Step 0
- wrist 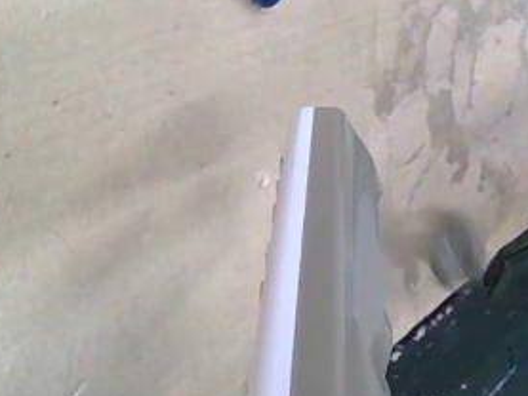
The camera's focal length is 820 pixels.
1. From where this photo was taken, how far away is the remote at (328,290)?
Maybe 13.2 cm.
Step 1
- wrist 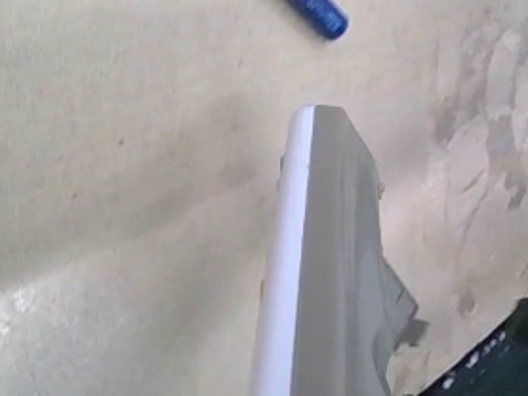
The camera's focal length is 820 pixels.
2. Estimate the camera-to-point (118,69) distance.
Approximately 23.1 cm.
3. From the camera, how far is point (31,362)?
Estimated at 21.8 cm.
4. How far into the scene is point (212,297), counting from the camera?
I'd say 25.8 cm.
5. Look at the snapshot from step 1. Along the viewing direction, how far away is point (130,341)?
23.8 cm.
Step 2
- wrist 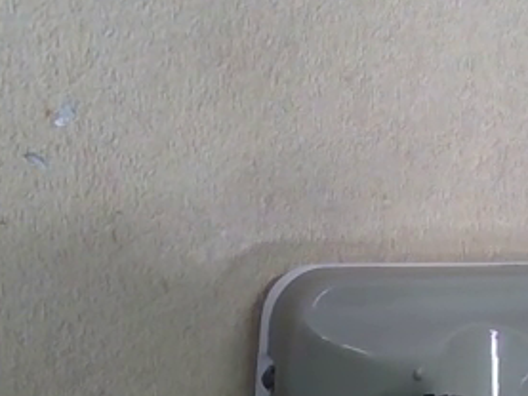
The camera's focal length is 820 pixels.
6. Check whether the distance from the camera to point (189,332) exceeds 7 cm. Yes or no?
yes
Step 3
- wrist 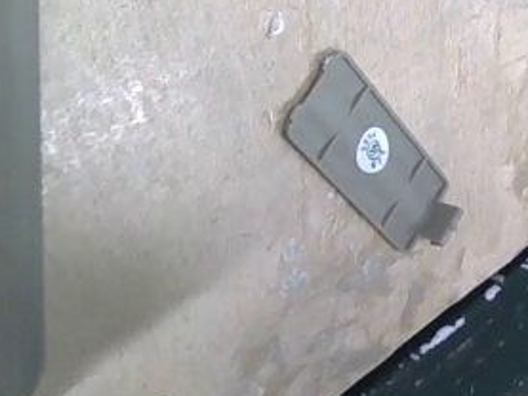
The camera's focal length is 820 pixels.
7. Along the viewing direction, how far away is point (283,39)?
Maybe 17.8 cm.
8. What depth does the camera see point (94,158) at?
Point (94,158) sits about 15.8 cm away.
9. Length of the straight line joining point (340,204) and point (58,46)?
About 7.7 cm.
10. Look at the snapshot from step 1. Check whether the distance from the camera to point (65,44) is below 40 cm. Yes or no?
yes
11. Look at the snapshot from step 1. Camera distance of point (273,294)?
It's roughly 13.3 cm from the lens.
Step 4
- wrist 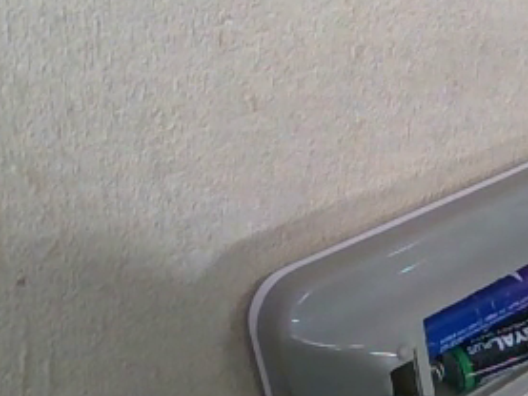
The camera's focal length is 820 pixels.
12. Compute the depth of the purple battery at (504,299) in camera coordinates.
The camera is 15.9 cm from the purple battery at (504,299).
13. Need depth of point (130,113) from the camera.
About 13.8 cm from the camera.
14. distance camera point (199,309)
Estimated at 14.9 cm.
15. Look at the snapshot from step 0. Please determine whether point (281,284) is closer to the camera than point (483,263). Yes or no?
yes
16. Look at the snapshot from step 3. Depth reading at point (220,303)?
It's about 18.3 cm away.
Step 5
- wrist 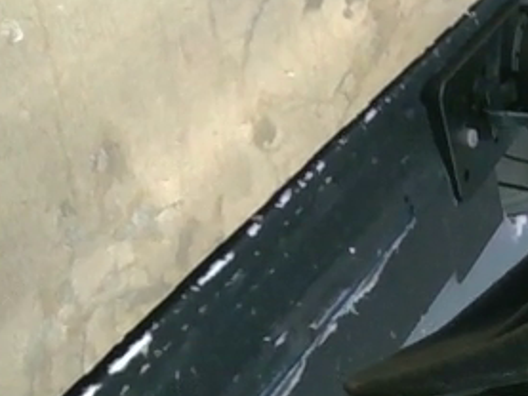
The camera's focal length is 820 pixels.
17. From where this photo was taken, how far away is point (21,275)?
Point (21,275) sits about 24.2 cm away.
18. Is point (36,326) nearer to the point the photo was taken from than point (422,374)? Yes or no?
no
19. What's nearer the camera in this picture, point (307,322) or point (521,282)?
Point (521,282), I think.
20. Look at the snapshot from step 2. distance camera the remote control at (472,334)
Around 15.2 cm.
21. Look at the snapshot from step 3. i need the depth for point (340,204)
19.9 cm.
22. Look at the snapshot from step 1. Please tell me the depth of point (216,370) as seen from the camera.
Looks like 26.0 cm.
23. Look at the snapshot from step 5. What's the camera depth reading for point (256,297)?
Looks like 31.6 cm.
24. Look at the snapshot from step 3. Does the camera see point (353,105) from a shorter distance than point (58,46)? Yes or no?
no
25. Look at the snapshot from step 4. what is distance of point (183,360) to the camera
Looks like 14.9 cm.
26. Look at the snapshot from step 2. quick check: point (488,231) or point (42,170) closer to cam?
Closer: point (42,170)
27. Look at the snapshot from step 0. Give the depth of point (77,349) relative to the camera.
I'd estimate 23.9 cm.
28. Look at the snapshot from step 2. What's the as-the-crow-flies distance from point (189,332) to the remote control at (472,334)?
The distance is about 5.3 cm.
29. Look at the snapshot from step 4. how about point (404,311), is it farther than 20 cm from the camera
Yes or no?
no
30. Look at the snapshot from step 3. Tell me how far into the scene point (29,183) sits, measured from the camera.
Roughly 13.5 cm from the viewpoint.
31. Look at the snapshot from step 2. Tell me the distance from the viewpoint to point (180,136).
It's roughly 14.3 cm from the lens.
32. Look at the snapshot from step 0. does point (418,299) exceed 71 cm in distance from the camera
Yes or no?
no
